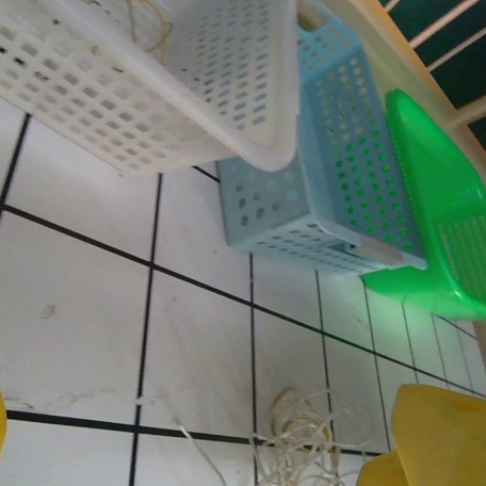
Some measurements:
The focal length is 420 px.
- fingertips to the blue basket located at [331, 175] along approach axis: 41.1 cm
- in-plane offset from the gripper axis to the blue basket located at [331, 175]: right 16.0 cm, then down 6.6 cm
